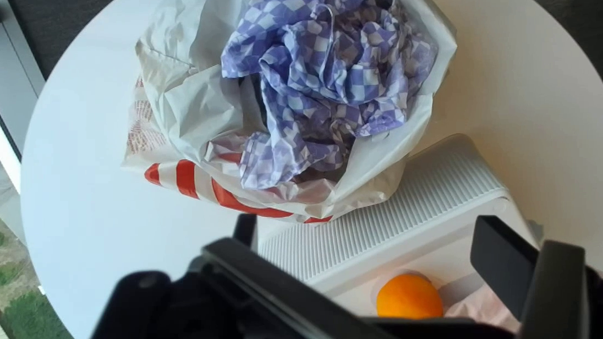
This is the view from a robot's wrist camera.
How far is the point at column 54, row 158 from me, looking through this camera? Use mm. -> 632 millimetres
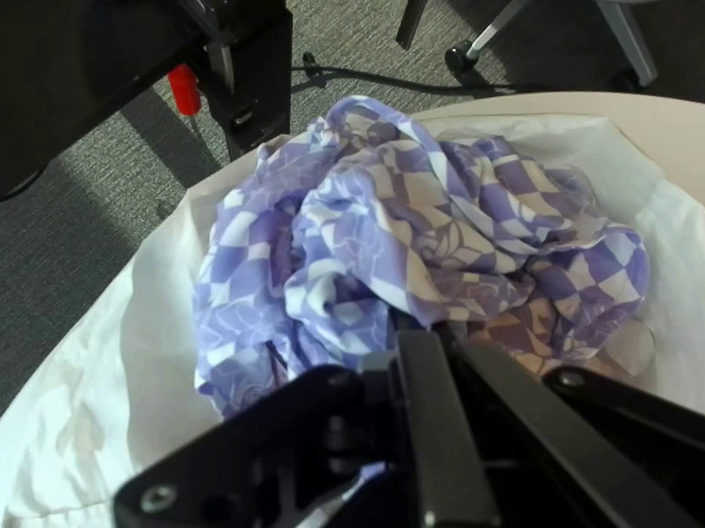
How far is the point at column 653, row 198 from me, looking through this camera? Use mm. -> 247 millimetres
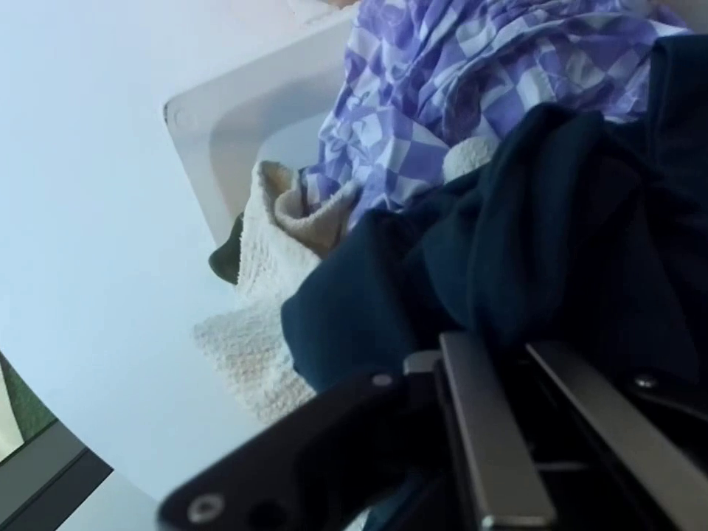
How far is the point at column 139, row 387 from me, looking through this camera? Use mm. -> 618 millimetres
